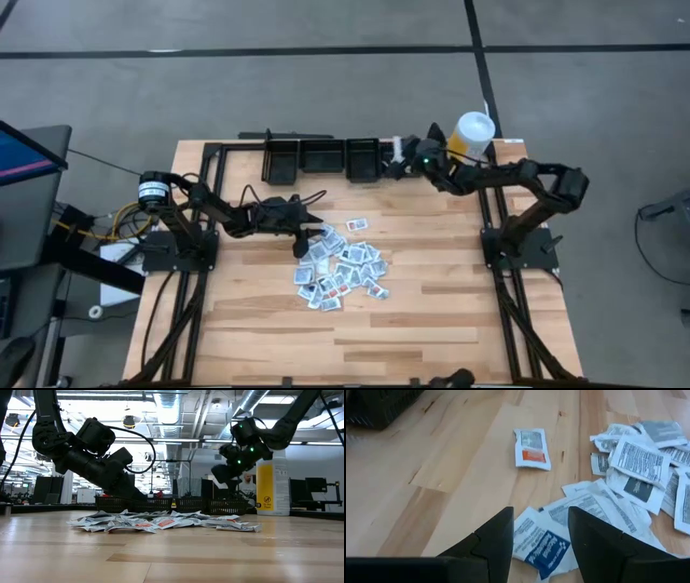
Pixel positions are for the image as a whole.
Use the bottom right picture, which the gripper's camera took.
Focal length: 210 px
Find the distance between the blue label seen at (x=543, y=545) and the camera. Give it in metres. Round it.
The depth is 0.14 m.
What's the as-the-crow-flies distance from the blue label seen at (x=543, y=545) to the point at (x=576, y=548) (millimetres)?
About 45 mm.
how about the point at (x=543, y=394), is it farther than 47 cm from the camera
nope
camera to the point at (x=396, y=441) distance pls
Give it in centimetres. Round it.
20 cm from the camera.
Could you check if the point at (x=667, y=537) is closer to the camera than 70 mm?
nope
